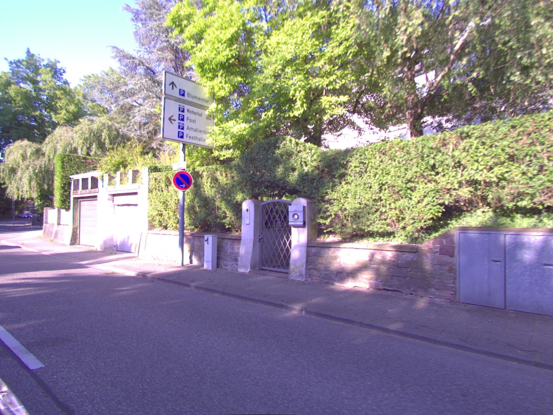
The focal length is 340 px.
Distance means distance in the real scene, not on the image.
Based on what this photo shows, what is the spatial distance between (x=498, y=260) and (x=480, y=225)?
0.90 metres

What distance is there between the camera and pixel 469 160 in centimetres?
612

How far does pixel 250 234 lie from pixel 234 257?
811mm

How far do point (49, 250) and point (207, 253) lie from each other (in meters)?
11.0

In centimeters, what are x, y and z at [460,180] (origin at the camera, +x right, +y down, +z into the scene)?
(323, -47, 620)

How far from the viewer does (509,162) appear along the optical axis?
18.8 ft

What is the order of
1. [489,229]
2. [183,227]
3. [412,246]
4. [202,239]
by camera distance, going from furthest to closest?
[183,227]
[202,239]
[412,246]
[489,229]

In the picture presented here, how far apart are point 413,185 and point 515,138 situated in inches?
68.1

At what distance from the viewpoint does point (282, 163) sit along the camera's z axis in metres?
8.50

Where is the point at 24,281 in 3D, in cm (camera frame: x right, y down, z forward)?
(-612, 175, 813)

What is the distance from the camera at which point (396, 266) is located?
656 centimetres

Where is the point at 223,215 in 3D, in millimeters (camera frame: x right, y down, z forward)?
(-1565, 222, 10103)

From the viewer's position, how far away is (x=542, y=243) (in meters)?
5.34

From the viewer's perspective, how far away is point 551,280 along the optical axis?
17.4 feet

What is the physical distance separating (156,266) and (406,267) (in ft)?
25.4

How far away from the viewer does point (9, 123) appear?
32.3 m

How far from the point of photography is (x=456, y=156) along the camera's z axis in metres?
6.54

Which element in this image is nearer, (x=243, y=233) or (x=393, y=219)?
(x=393, y=219)

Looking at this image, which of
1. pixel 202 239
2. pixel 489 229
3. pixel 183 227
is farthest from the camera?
pixel 183 227

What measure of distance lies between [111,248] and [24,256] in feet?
10.9

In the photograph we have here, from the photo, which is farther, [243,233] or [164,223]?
[164,223]

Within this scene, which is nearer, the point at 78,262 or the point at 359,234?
the point at 359,234

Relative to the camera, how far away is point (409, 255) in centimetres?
655
